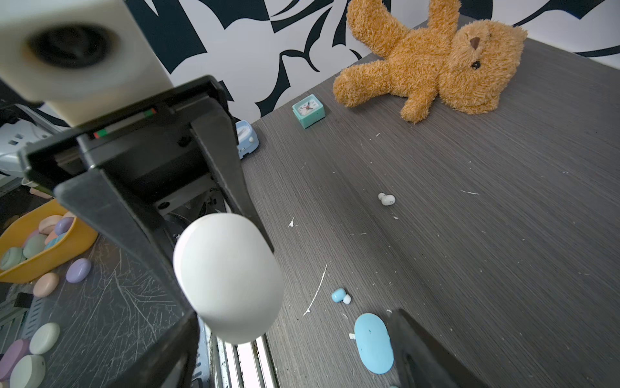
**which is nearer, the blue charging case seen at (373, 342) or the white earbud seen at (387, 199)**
the blue charging case

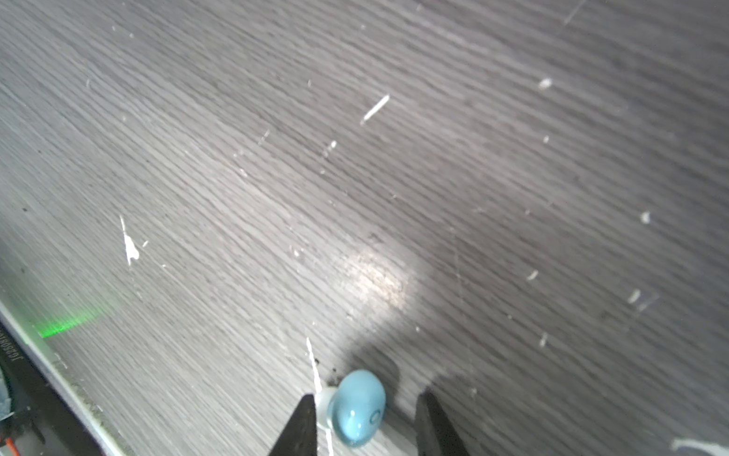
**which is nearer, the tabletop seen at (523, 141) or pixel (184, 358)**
the tabletop seen at (523, 141)

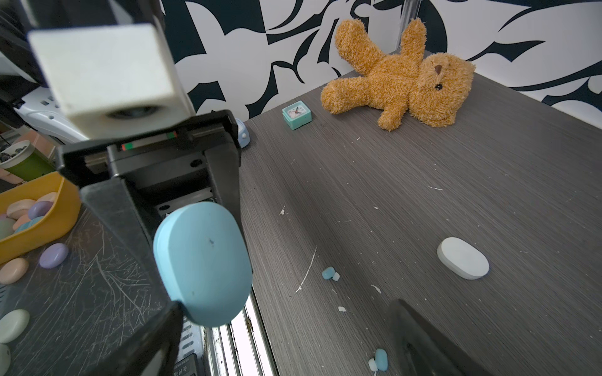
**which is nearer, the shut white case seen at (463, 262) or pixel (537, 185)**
the shut white case seen at (463, 262)

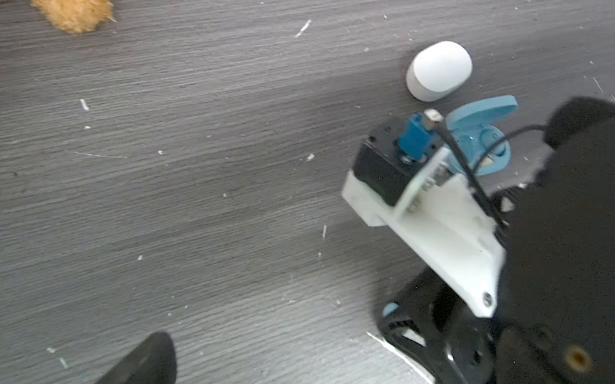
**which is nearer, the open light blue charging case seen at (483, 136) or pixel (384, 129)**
pixel (384, 129)

